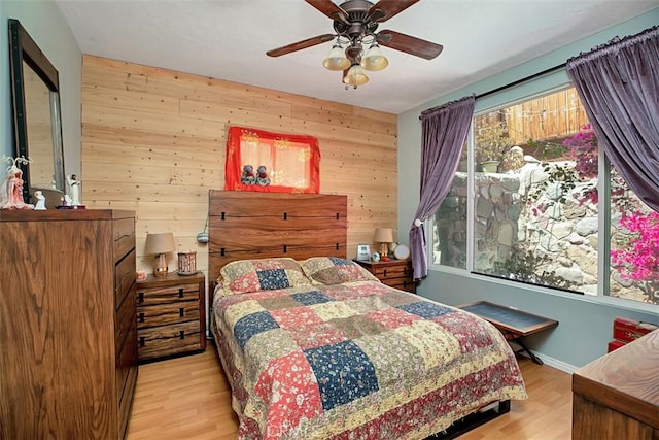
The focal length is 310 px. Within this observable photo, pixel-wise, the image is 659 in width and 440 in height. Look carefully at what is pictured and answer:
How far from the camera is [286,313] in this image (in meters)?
2.20

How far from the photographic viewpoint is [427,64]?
298 centimetres

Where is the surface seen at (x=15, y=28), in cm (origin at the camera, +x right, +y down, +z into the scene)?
(-152, -93, 151)

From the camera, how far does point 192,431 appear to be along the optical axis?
6.19 feet

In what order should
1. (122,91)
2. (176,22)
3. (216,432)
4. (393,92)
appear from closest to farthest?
(216,432) → (176,22) → (122,91) → (393,92)

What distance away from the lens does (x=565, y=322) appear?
265 centimetres

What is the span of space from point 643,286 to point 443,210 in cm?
194

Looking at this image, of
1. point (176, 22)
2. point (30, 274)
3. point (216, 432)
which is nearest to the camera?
point (30, 274)

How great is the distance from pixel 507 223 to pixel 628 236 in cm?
96

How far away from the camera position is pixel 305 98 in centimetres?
382

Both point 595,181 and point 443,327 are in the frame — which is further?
point 595,181

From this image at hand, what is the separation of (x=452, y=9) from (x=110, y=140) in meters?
3.07

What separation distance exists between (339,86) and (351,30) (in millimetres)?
1759

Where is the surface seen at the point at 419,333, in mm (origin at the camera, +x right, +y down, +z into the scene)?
(542, 681, 1880)

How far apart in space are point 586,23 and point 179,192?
3.73 meters

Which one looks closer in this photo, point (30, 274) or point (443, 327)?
point (30, 274)

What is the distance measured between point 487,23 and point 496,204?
1739mm

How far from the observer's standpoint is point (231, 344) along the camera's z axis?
2.12 metres

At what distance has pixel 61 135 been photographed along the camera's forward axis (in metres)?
2.13

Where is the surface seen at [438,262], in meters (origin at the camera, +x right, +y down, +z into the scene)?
(1.38, 0.54, 3.98)

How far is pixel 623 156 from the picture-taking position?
222 centimetres

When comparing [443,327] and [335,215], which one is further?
[335,215]

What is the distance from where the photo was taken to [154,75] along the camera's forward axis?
3061 mm
